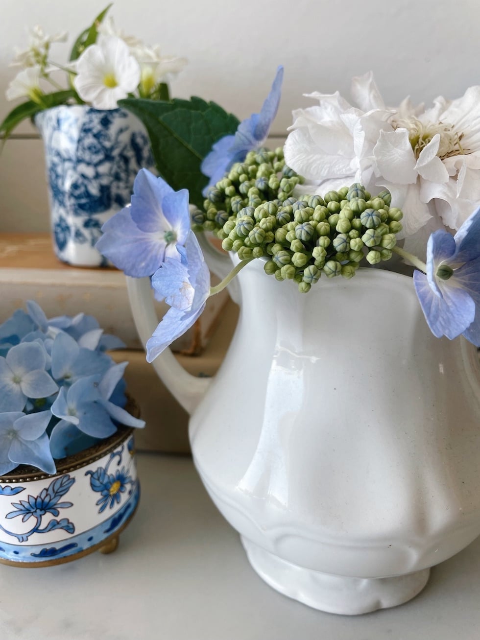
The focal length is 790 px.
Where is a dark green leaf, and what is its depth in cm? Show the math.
Location: (182, 137)
Edge pixels: (163, 101), (202, 204)
Apparent size = √((202 - 163)² + (204 - 101)²) = 110 px
Actual size ≈ 4.9 cm
Distance = focal length × actual size / apparent size = 790 × 4.9 / 110 = 35.2 cm
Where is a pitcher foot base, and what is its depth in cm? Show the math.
Location: (334, 585)
Edge pixels: (253, 568), (413, 596)
Apparent size = √((413 - 253)² + (596 - 568)²) = 162 px
Actual size ≈ 6.8 cm
Distance = focal length × actual size / apparent size = 790 × 6.8 / 162 = 33.2 cm
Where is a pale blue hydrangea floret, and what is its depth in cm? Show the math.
Location: (180, 295)
Edge pixels: (150, 362), (194, 233)
Apparent size = √((194 - 150)² + (362 - 233)²) = 136 px
Actual size ≈ 4.6 cm
Distance = focal length × actual size / apparent size = 790 × 4.6 / 136 = 26.7 cm
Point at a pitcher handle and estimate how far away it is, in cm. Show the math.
Location: (167, 358)
Edge pixels: (127, 276), (194, 408)
Apparent size = √((194 - 127)² + (408 - 276)²) = 148 px
Actual size ≈ 6.7 cm
Distance = focal length × actual size / apparent size = 790 × 6.7 / 148 = 35.8 cm
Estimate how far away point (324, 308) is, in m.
0.285
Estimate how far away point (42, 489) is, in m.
0.320
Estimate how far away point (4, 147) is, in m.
0.525
